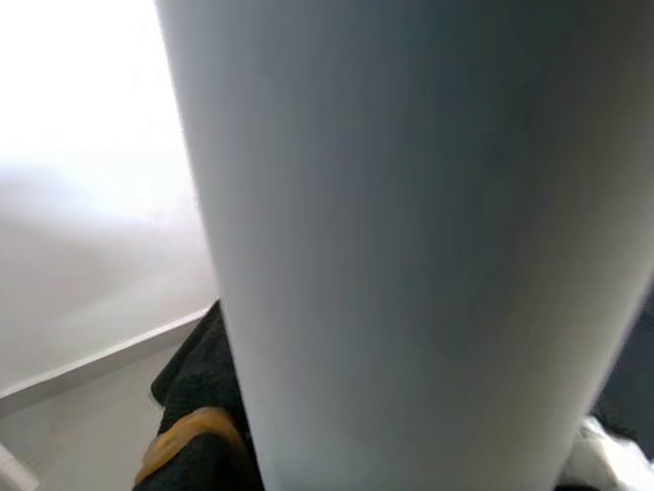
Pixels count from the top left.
### How far is point [335, 401] away from the leg at [409, 256]? Reply in plain English.
The Euclidean distance from point [335, 401] to the leg at [409, 256] measures 2.7 centimetres.

### Is the leg at [409, 256] more distant from the camera than 9 centimetres?
no

### Quick one: depth of point [628, 271]? Reply in plain English.
Point [628, 271] sits 5.5 centimetres from the camera.

### From the camera, how far is point [300, 342]? Reply in plain English.
The distance from the camera to point [300, 342] comes out to 5.7 centimetres.

### please estimate depth for point [235, 400]
Reply in plain English.
Point [235, 400] has a depth from the camera of 6.9 centimetres.

### What is the depth value of point [223, 154]? Reply in plain English.
From where the picture was taken, point [223, 154] is about 4.9 centimetres away.

### I want to know how far point [335, 401] is from the camera. Reply in plain English.
The camera sees point [335, 401] at a depth of 6.1 centimetres.

### Checking: how far is point [294, 362] from my camera right now? Reply in plain English.
In camera coordinates, point [294, 362] has a depth of 6.0 centimetres.

